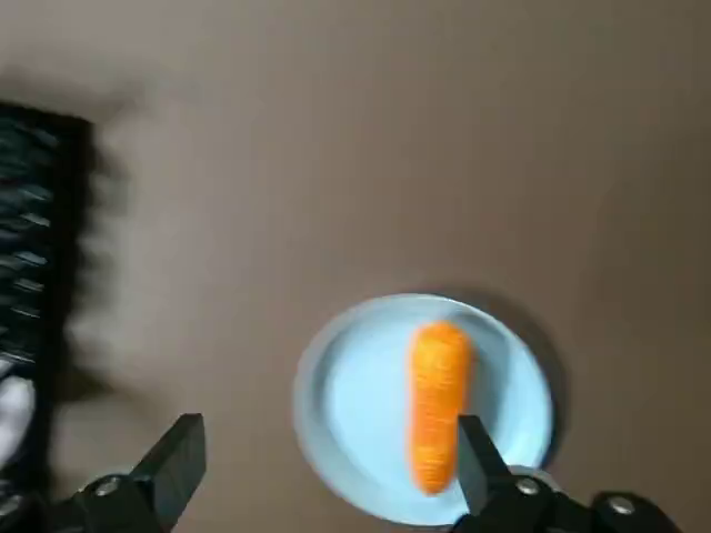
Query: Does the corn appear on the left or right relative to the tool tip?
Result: For the corn, it's right.
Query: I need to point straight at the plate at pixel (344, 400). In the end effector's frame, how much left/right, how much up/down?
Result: Move 0.2 centimeters left and 7.2 centimeters down.
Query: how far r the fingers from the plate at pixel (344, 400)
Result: Close to 19.4 centimeters.
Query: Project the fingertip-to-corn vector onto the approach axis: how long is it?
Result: The corn is 13.1 centimeters ahead.
